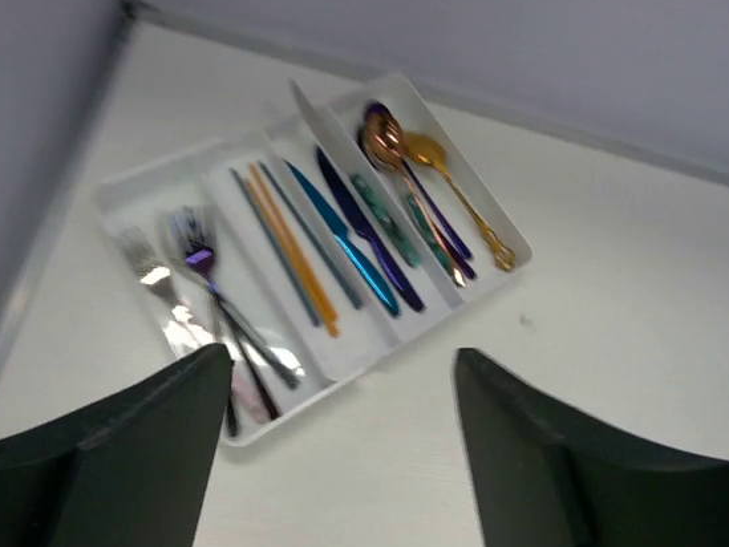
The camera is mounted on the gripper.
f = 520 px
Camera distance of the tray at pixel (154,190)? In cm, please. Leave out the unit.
50.8
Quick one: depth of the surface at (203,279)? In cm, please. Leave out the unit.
48.6
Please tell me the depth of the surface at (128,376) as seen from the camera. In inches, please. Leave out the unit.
17.5
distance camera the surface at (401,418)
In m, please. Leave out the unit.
0.484
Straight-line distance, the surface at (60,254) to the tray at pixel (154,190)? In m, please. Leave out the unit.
0.104
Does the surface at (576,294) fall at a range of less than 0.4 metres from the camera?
no
